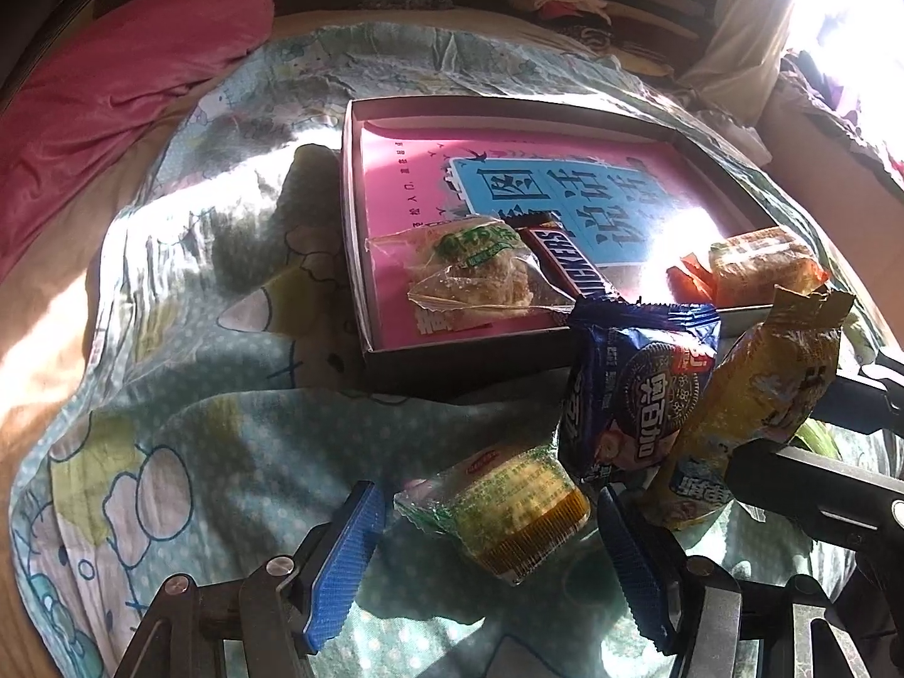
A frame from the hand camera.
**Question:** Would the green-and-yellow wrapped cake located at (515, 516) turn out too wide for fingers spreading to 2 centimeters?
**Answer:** Yes

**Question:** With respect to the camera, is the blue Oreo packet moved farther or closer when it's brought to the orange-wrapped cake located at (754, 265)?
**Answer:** farther

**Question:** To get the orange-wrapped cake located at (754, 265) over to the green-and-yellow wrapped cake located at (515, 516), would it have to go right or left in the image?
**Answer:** left

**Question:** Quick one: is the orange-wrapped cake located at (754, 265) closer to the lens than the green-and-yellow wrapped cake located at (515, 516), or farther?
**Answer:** farther

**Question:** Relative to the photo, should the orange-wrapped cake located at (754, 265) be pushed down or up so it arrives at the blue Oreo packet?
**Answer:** down

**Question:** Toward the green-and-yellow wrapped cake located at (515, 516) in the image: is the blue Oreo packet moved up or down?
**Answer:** down

